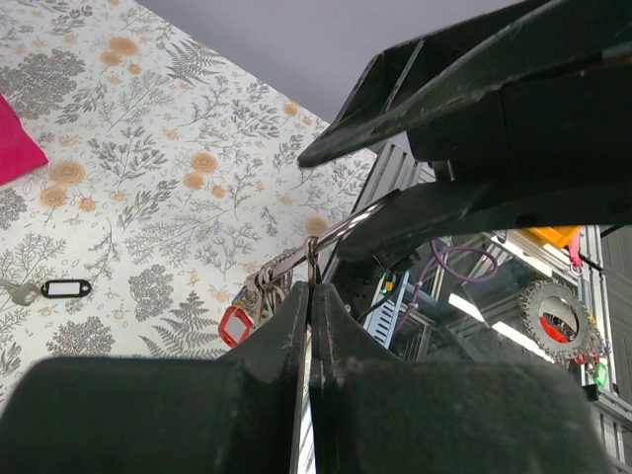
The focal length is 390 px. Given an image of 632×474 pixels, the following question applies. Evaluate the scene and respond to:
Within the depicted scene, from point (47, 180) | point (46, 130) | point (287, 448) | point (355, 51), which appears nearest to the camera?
point (287, 448)

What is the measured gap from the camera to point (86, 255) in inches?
18.18

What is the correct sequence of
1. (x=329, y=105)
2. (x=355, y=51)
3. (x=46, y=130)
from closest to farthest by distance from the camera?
(x=46, y=130), (x=355, y=51), (x=329, y=105)

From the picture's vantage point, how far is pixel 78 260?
1.495 feet

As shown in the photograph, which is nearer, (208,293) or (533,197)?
(533,197)

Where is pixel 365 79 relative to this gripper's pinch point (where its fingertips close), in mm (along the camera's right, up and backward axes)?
(25, 92, -24)

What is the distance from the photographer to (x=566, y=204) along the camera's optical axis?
0.501 ft

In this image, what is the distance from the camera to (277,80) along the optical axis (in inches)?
30.79

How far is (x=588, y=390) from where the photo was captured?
671mm

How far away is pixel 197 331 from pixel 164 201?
19.1 centimetres

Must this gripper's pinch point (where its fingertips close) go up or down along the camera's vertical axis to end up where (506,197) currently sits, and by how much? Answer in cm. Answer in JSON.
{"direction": "up", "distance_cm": 3.7}

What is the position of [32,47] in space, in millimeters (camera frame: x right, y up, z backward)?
(-432, 294, -573)

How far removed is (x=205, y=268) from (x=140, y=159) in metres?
0.193

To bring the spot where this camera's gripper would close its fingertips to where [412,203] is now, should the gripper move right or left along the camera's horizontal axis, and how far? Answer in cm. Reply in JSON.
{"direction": "right", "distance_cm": 4.7}

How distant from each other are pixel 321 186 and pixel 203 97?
0.254m

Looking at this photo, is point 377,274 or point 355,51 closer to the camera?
point 377,274

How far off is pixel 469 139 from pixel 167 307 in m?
0.408

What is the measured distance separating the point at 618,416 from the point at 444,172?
29.32 inches

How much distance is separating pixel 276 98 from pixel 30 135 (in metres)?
0.400

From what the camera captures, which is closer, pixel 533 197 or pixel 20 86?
pixel 533 197

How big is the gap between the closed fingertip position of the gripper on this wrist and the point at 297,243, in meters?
0.442

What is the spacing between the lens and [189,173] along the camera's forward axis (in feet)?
1.884

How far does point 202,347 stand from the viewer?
0.464m

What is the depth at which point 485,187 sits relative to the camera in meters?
0.170

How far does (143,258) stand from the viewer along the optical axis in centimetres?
48.8

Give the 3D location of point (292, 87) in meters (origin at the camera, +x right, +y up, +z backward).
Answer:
(-0.052, 0.317, -0.782)

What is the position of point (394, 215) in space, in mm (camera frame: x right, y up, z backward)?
(34, 12, -173)
